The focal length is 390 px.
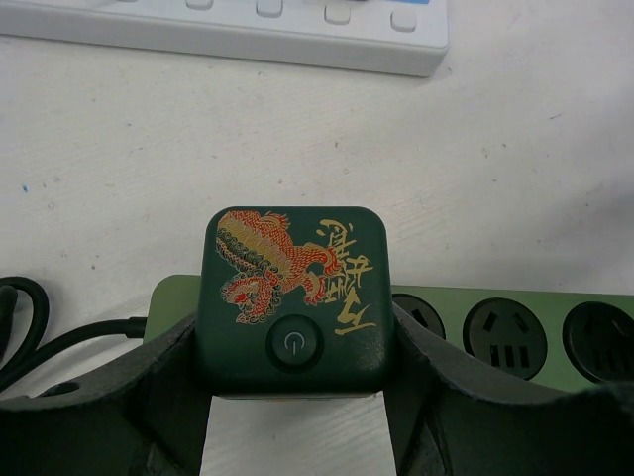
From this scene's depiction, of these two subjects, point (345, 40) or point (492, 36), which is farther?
point (492, 36)

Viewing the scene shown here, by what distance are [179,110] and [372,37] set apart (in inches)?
5.08

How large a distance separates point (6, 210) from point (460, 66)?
0.995 ft

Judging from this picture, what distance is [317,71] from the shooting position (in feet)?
0.850

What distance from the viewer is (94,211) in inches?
8.83

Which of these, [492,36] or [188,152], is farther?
[492,36]

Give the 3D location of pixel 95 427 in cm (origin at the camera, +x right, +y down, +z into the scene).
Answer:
(-3.6, 3.0, 6.1)

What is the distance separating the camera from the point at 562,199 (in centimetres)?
25.7

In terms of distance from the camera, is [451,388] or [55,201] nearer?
[451,388]

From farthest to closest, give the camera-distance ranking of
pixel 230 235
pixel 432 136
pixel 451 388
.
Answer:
pixel 432 136 → pixel 230 235 → pixel 451 388

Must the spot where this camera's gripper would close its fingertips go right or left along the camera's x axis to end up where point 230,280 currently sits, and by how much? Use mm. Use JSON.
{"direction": "left", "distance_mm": 18}

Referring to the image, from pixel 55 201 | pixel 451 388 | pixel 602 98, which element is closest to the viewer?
pixel 451 388

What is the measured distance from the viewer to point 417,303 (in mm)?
167

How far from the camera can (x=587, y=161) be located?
0.266 m

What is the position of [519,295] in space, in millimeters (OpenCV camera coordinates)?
(89, 24, 175)

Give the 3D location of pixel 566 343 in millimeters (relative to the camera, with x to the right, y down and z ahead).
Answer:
(105, 44, 166)

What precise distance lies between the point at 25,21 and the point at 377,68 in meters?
0.217

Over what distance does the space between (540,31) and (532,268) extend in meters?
0.182

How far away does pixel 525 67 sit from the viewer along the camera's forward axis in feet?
0.910

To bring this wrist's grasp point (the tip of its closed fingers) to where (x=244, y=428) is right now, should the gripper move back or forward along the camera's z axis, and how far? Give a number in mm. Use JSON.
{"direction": "forward", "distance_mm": 59}

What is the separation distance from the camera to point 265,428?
0.208m

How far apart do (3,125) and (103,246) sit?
3.88 inches

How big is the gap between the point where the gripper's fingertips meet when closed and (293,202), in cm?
10.2

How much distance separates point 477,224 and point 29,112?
28.7cm

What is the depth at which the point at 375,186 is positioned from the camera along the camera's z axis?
0.805 ft

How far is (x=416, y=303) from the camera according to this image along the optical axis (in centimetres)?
16.7

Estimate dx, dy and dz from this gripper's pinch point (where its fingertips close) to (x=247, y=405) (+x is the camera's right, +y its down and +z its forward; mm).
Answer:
(-33, 65, 62)
